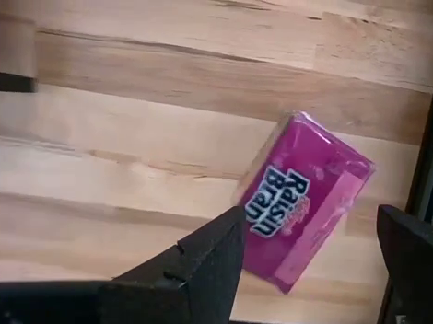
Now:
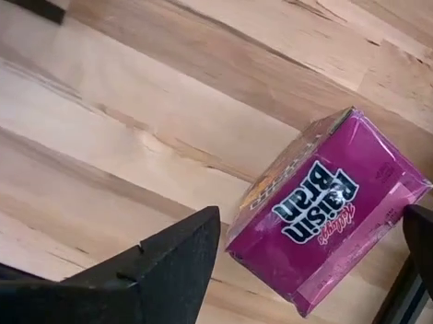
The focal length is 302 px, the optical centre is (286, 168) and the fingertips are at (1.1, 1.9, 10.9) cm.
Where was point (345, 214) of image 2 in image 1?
[301, 206]
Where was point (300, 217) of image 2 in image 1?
[264, 215]
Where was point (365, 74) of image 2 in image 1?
[315, 50]
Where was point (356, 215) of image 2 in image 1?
[312, 205]
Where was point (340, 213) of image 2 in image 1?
[297, 206]
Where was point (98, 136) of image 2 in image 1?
[94, 178]
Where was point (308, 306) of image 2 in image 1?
[286, 286]
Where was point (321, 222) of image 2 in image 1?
[282, 216]
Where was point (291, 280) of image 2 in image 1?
[268, 267]
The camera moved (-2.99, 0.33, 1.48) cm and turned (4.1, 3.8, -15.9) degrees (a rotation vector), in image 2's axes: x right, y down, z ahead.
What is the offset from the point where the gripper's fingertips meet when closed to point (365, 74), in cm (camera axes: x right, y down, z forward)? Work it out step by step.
Match in image 1: (315, 50)
Lens distortion: small
With the camera's turn undone = (315, 50) rotated by (-4.1, -3.8, 15.9) degrees = (322, 84)
Disparity in x = 322 − 365 = -43 px
Pixels from centre = 322 − 286 = 36 px
Depth = (focal length × move right − pixels from centre × move ahead) / disparity = (302 × (-2.99) − 36 × 1.48) / (-43) = (-902.98 − 53.28) / (-43) = -956.26 / (-43) = 22.2 cm
Right of the camera = (x − centre x) × depth / focal length = (365 − 286) × 22.2 / 302 = 5.8 cm
Down from the camera = (y − centre y) × depth / focal length = (74 − 168) × 22.2 / 302 = -6.9 cm
Offset = (right, down, depth) − fingertips = (5.8, -6.9, 22.2) − (1.1, 1.9, 10.9) = (4.7, -8.8, 11.3) cm
Between the fingers? no
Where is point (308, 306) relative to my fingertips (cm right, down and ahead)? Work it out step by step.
Match in image 1: (286, 286)
Lens distortion: small
With the camera's turn undone = (286, 286) rotated by (-4.1, -3.8, 15.9) degrees = (229, 305)
Disparity in x = 229 − 308 = -79 px
Pixels from centre = 229 − 286 = -57 px
Depth = (focal length × move right − pixels from centre × move ahead) / disparity = (302 × (-2.99) − (-57) × 1.48) / (-79) = (-902.98 − (-84.36)) / (-79) = -818.62 / (-79) = 10.4 cm
Right of the camera = (x − centre x) × depth / focal length = (308 − 286) × 10.4 / 302 = 0.8 cm
Down from the camera = (y − centre y) × depth / focal length = (306 − 168) × 10.4 / 302 = 4.8 cm
Offset = (right, down, depth) − fingertips = (0.8, 4.8, 10.4) − (1.1, 1.9, 10.9) = (-0.3, 2.9, -0.5) cm
Between the fingers? no
